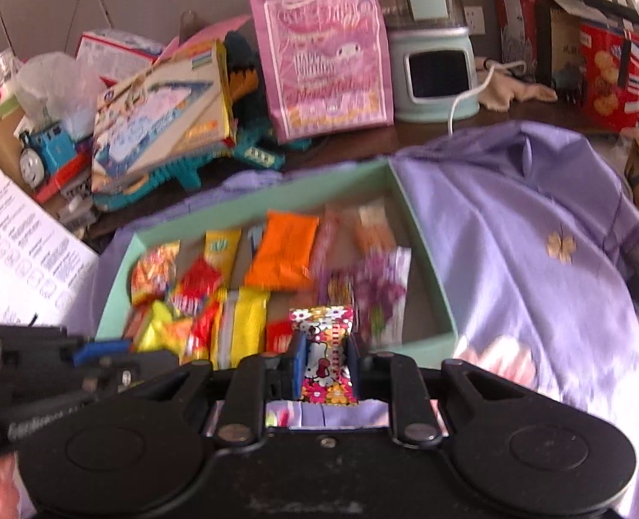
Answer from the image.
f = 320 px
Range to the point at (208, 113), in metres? I'd say 0.474 m.
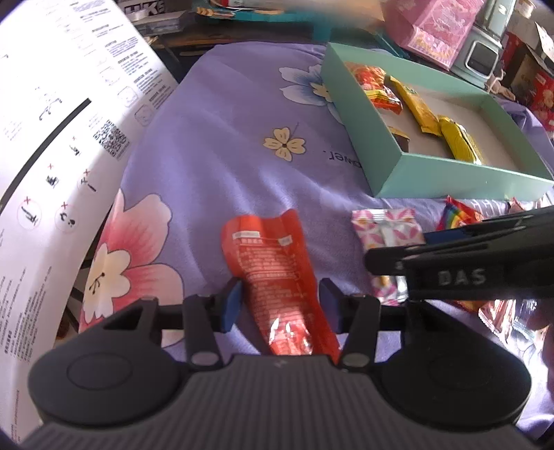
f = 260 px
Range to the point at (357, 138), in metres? I'd say 0.247 m.
